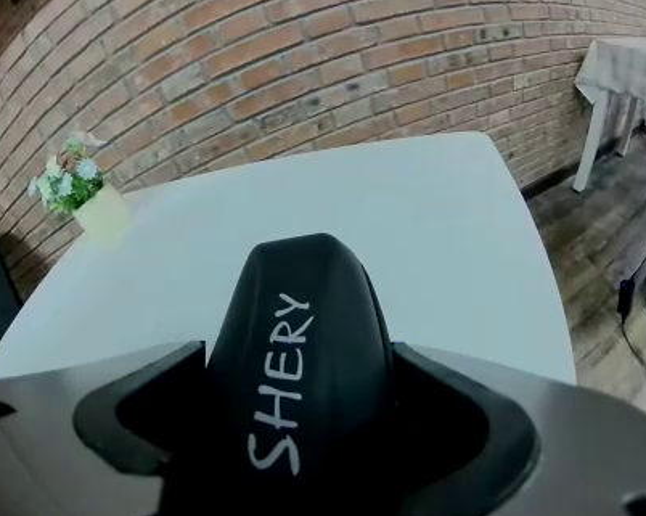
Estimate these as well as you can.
How far back from the lens is the point at (x=185, y=60)? Use m. Roughly is fine. Just the number. 0.38
How much distance lies between the point at (x=378, y=118) and the point at (x=148, y=258), point to point? Use m. Roughly is fine. Just the number. 0.64
How far back from the lens is the point at (x=148, y=258)? Use m. Roughly is fine. Just the number. 0.27
Which one's further back, the point at (x=248, y=61) or the point at (x=285, y=127)? point at (x=285, y=127)
Work out how far the point at (x=285, y=127) is from the point at (x=248, y=61). Use m. Roughly is fine. Just the number. 0.19
What's the depth to the point at (x=378, y=118)? Use m. Roughly is fine. Just the number. 0.60
Of the point at (x=282, y=184) and the point at (x=278, y=221), is the latter farther from the camera? Answer yes or no. no
What is the direct line distance between the point at (x=278, y=221) and the point at (x=185, y=60)? Use m. Roughly is fine. Just the number. 0.50
